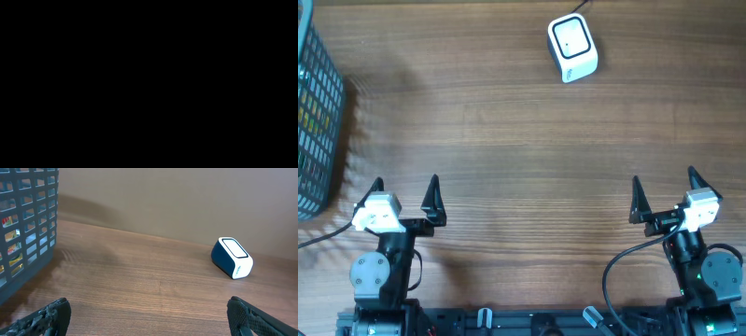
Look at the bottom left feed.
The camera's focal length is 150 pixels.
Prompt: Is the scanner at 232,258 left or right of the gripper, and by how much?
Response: 24.7cm right

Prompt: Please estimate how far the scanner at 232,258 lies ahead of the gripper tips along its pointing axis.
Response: 32.7cm

